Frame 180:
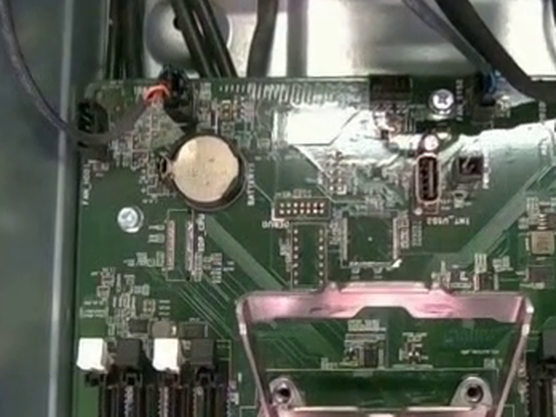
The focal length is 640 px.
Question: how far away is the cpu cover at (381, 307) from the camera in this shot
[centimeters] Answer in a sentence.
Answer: The cpu cover at (381, 307) sits about 18.3cm away.

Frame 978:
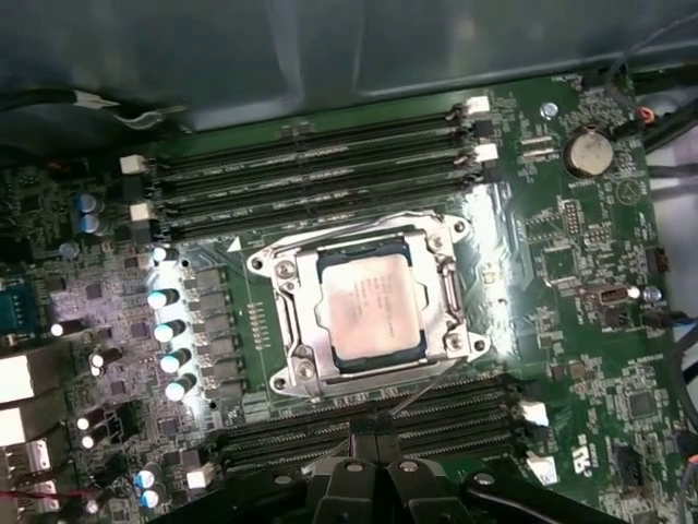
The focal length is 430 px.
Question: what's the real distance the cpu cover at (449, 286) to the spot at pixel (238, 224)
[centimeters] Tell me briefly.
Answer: 9.9cm or so.

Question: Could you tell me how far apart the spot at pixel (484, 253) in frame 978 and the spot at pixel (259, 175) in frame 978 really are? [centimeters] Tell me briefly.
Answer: Best guess: 11.0cm.

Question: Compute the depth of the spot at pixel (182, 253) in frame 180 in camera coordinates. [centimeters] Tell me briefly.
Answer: Approximately 19.5cm.

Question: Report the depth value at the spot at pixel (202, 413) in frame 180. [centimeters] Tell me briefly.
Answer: Roughly 18.3cm.

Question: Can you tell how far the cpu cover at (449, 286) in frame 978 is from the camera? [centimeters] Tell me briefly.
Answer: Roughly 19.6cm from the viewpoint.

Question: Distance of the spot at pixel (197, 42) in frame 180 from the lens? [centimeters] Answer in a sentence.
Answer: Its depth is about 21.8cm.

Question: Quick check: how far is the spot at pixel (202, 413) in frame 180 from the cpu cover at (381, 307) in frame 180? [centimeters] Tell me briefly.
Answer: Around 6.0cm.

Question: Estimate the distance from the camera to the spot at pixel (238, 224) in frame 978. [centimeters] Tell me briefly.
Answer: Roughly 19.4cm.

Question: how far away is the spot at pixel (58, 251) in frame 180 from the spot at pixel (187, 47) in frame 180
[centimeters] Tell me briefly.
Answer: 7.9cm or so.

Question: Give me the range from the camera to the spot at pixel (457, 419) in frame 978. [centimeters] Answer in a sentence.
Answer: It's roughly 19.9cm from the lens.

